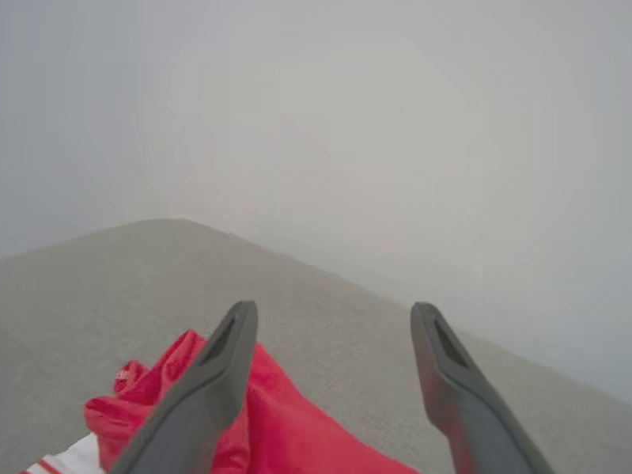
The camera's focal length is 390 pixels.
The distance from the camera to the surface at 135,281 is 17.9 in.
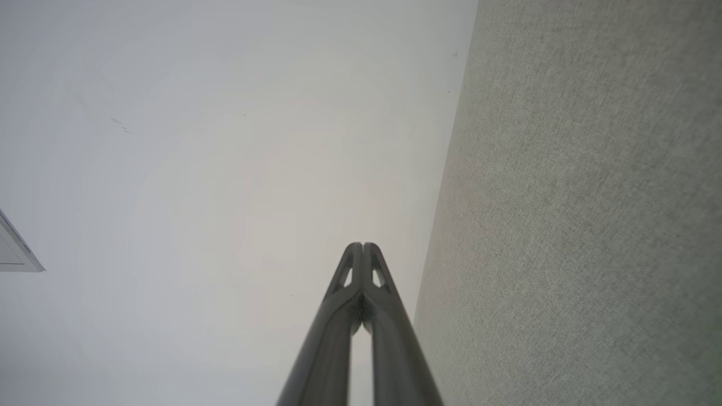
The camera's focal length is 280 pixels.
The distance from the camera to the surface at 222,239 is 24.3 in.
